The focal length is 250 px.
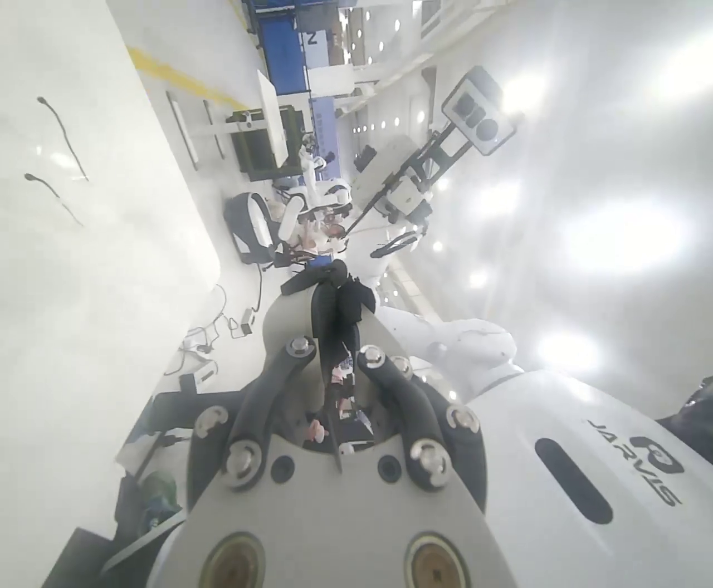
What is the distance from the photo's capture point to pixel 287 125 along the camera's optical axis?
2751mm

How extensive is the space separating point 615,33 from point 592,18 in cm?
39.9

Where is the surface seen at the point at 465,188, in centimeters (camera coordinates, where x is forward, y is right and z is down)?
(494.2, 245.1, -206.0)

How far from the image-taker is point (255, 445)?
0.061 metres

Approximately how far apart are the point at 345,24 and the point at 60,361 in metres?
7.434

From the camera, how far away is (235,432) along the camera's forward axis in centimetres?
6.5

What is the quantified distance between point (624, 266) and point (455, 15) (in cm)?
504.1

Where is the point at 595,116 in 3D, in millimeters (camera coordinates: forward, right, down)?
(3108, 3160, -2202)

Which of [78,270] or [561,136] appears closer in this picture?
[78,270]

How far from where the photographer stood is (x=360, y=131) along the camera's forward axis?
6.854 m

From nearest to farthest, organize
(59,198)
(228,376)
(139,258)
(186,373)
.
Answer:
(59,198) → (139,258) → (186,373) → (228,376)

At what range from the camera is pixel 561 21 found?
328.8cm

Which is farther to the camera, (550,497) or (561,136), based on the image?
(561,136)

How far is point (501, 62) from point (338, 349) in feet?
19.695

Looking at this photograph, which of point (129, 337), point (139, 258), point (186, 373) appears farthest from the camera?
point (186, 373)

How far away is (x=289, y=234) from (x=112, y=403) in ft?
8.110

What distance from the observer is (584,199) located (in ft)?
10.807

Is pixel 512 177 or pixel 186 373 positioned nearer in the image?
pixel 186 373

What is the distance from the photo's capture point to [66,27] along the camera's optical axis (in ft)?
1.055

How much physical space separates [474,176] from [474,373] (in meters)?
5.403

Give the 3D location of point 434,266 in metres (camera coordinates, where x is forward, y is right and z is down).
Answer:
(6.022, 2.222, -0.608)

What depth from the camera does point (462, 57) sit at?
183.46 inches

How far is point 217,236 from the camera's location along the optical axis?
2131mm
